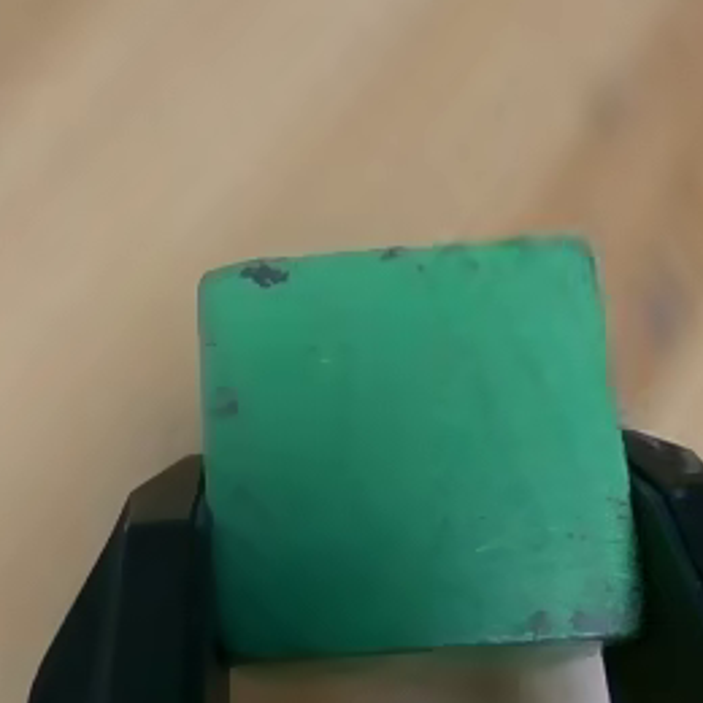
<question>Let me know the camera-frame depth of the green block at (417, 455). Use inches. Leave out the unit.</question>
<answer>4.0</answer>
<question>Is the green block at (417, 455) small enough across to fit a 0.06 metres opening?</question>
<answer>Yes</answer>
